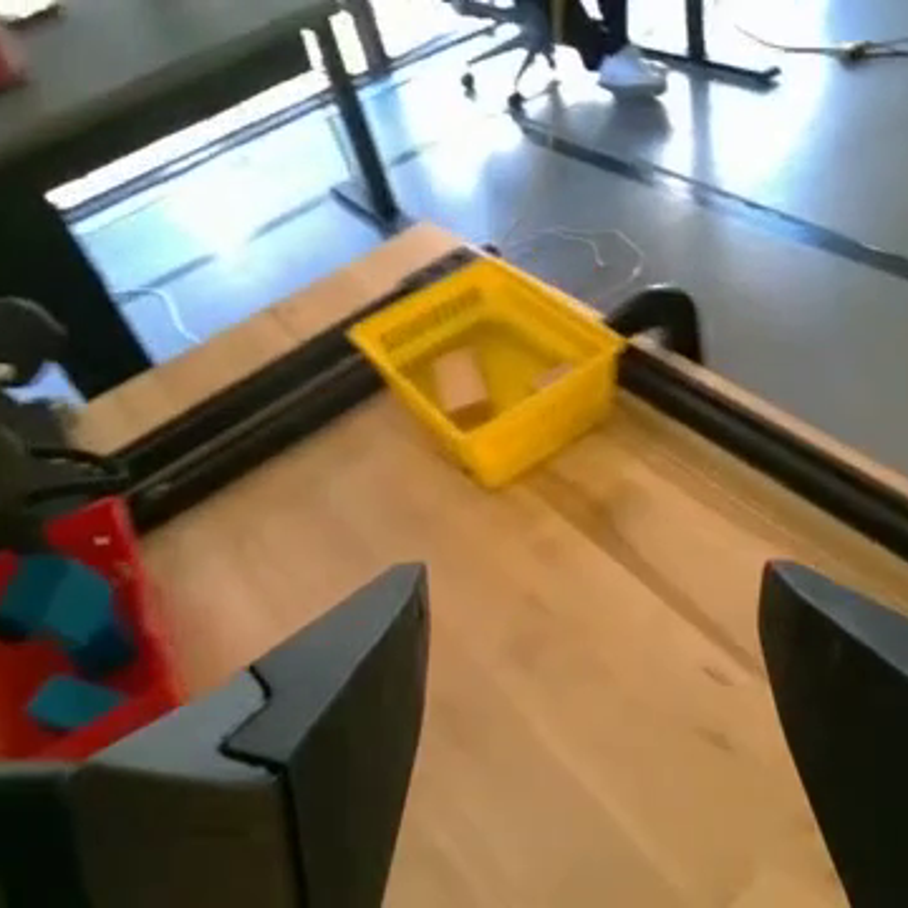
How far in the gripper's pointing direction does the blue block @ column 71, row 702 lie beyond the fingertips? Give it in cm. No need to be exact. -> 25
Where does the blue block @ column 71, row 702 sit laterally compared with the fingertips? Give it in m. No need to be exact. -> 0.24 left
